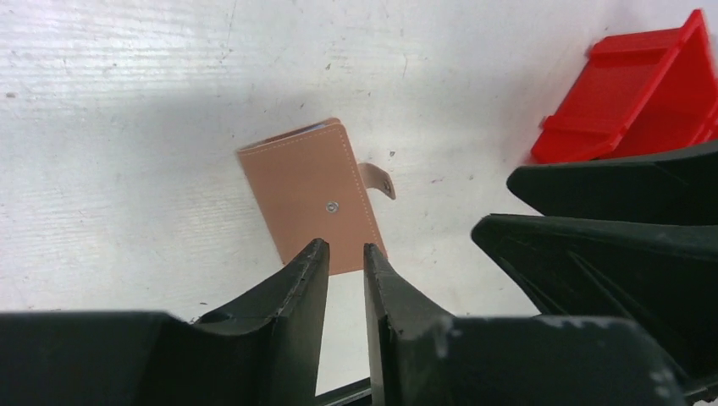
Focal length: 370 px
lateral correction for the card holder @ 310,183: left
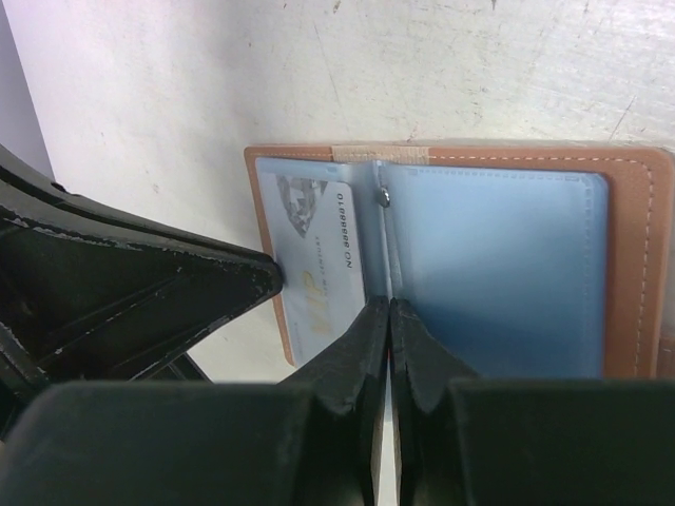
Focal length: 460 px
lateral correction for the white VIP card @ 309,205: left
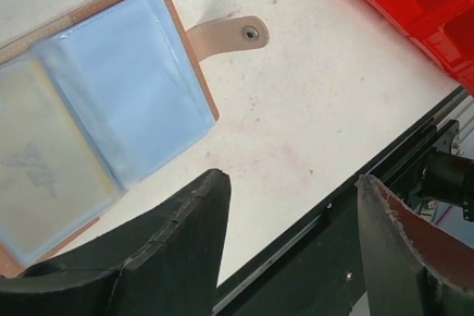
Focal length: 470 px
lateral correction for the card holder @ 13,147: left
